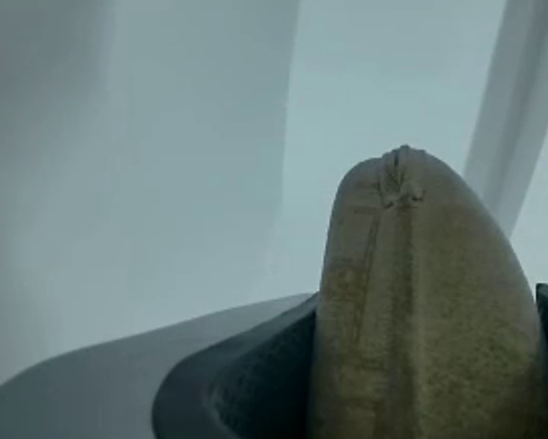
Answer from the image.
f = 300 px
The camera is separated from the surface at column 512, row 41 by 21.8 in.
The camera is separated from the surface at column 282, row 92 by 29.4 in.
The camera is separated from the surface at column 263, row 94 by 29.2 in.
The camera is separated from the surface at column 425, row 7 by 22.8 in.
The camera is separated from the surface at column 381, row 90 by 28.5 in.
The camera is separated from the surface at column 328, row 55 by 27.6 in.
